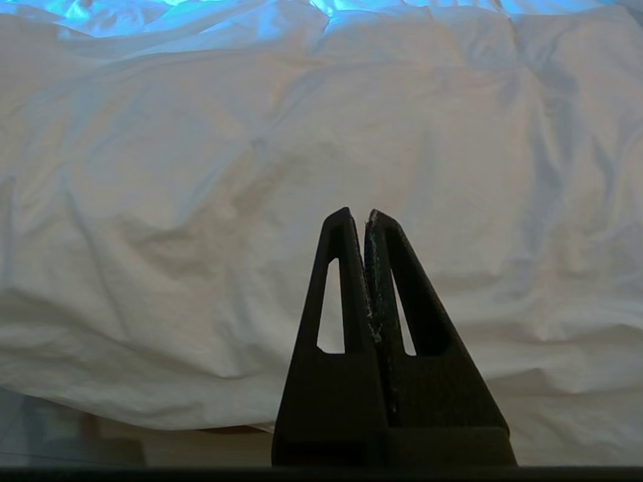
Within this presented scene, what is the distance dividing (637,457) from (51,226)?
1.811 ft

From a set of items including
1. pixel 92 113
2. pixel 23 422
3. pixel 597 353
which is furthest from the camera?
pixel 23 422

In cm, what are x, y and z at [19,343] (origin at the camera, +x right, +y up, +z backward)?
(-27.1, -9.2, -39.1)

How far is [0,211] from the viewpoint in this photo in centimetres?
39.3

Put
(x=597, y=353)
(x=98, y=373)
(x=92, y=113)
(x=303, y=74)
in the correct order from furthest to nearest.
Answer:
(x=303, y=74) → (x=92, y=113) → (x=98, y=373) → (x=597, y=353)

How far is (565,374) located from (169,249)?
0.366 m

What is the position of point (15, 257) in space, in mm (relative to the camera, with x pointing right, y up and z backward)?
(-271, -15, -385)

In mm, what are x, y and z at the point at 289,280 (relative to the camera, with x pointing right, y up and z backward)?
(-29, -36, -395)

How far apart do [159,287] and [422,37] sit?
0.496 m

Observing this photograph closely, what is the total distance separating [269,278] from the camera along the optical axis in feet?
1.311

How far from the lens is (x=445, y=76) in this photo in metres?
0.503

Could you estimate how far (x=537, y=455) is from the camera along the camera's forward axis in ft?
1.232

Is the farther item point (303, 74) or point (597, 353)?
point (303, 74)

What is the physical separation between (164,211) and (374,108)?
0.233 m

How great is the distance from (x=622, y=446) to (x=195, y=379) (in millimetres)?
376

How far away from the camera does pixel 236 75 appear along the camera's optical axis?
528 millimetres

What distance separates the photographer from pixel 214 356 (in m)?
0.378

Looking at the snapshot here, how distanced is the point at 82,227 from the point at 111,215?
2.7 centimetres

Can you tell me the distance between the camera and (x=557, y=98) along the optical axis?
18.07 inches

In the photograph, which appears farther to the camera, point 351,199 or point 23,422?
point 23,422

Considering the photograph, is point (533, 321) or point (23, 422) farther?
point (23, 422)

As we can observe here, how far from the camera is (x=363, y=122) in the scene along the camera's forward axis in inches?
17.11

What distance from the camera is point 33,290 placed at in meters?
0.386
